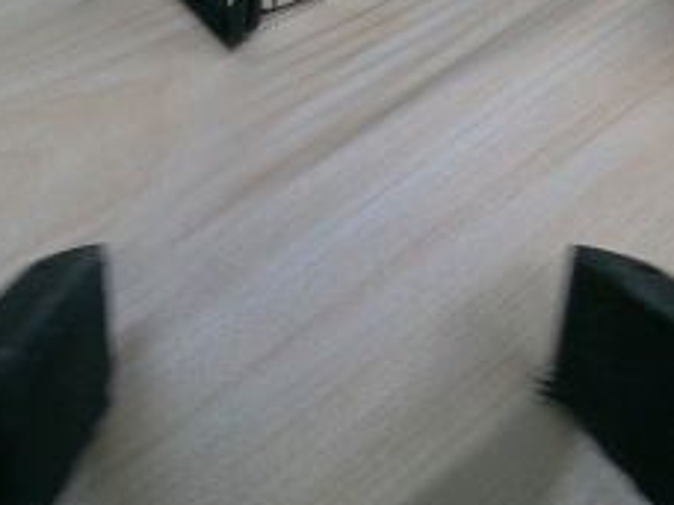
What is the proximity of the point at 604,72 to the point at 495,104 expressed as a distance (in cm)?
2.7

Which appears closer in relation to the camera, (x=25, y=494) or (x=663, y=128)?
(x=25, y=494)

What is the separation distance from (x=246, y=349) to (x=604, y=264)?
5.6 centimetres

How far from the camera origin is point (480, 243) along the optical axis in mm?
121

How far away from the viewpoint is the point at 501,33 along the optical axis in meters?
0.15

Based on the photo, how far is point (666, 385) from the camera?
7.5 centimetres

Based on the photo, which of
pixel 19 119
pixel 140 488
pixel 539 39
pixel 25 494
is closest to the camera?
pixel 25 494

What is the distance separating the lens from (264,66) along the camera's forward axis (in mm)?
137

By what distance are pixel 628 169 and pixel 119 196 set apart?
0.326ft

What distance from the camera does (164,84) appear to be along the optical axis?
0.13 meters

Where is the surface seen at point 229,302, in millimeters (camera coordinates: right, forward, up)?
(-19, 111, -9)

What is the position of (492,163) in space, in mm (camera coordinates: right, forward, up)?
(30, 129, 18)

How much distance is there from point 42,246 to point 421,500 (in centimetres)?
7.8

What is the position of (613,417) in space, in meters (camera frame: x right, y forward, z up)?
(0.034, 0.083, -0.021)

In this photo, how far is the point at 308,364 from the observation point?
0.351 feet

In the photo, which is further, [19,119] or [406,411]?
[19,119]

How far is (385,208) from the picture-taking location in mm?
123

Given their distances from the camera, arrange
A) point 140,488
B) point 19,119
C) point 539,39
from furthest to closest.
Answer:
point 539,39, point 19,119, point 140,488

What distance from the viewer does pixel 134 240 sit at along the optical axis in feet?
0.38

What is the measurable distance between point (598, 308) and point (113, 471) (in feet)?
0.24

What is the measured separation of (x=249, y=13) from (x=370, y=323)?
0.229 ft

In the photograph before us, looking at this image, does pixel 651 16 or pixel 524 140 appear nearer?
pixel 524 140

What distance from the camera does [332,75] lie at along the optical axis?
137 mm
